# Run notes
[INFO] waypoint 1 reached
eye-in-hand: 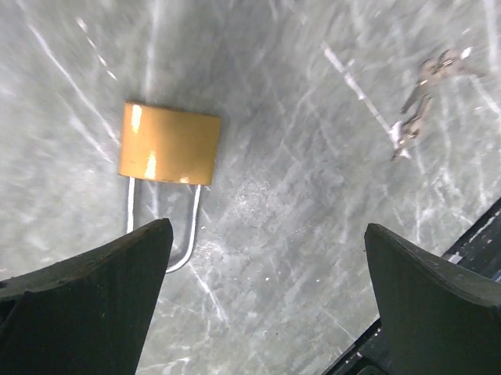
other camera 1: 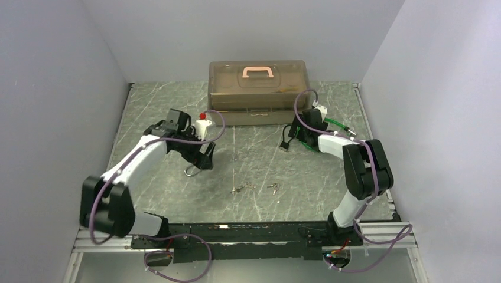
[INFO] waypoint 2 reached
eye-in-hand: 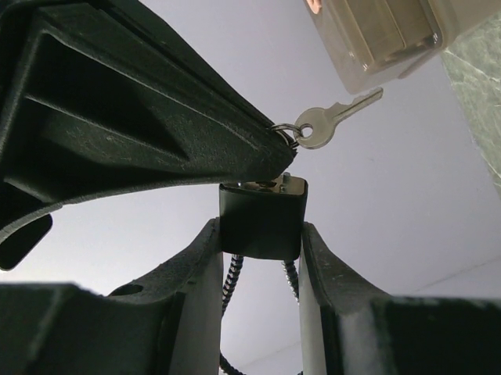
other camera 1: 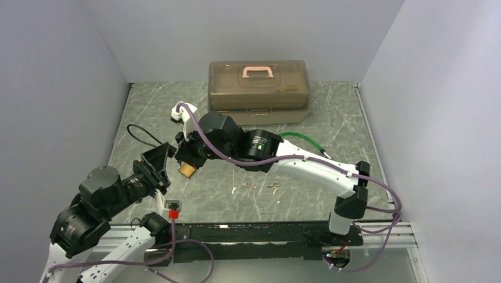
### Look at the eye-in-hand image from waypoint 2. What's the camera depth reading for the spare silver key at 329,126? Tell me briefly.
I'd estimate 11.5 cm.

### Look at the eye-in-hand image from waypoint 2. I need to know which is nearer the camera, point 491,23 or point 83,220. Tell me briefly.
That would be point 491,23.

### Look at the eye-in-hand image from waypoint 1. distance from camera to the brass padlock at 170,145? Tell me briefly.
The brass padlock at 170,145 sits about 20.9 cm away.

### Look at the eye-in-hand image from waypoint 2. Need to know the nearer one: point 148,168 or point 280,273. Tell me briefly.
Looks like point 148,168.

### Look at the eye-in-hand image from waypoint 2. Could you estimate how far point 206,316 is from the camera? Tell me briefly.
It's roughly 10.1 cm from the lens.

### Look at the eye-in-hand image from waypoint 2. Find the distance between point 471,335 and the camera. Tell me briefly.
About 3.0 cm from the camera.

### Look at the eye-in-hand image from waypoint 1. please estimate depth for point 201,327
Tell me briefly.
27.1 cm.

